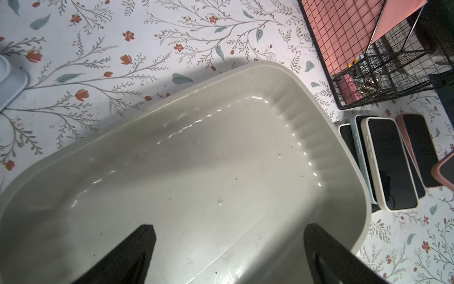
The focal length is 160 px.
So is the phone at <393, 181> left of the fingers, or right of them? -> Right
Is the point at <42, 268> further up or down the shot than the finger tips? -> Down
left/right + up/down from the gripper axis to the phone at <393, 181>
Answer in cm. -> 28.1 centimetres right, then 8.9 centimetres down
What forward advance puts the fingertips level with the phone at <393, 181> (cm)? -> 14.8 centimetres
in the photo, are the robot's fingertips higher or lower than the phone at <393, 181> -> Lower
